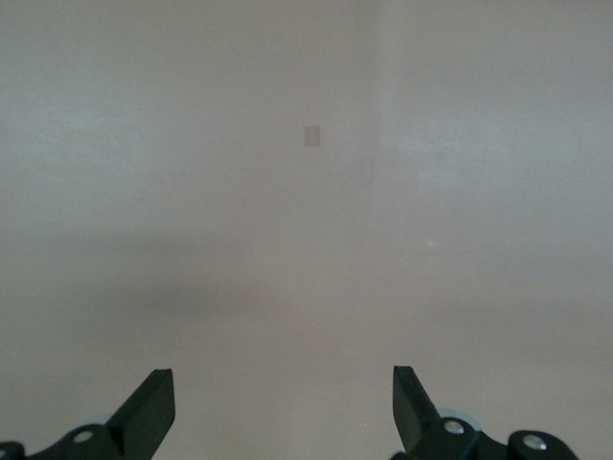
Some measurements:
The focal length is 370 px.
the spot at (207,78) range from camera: 54.0 cm
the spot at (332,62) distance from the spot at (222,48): 16.1 cm
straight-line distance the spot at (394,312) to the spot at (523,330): 21.5 cm
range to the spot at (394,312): 59.1 cm
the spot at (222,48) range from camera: 53.5 cm
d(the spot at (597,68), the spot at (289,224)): 51.2 cm
